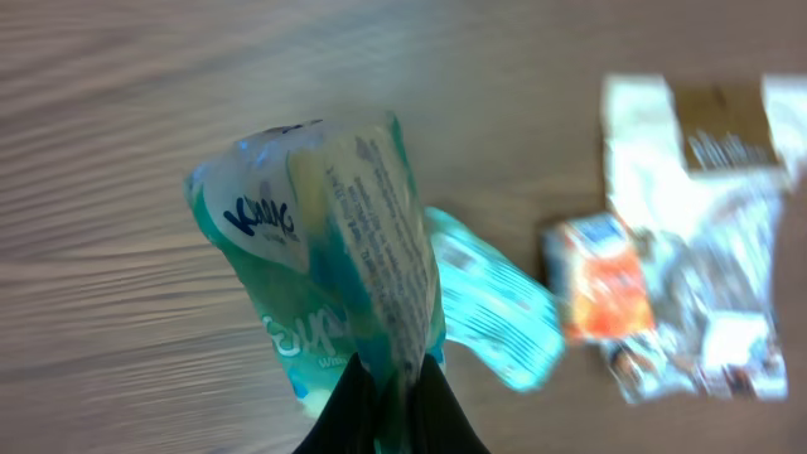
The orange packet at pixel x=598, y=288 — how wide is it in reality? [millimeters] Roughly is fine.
roughly 54 millimetres
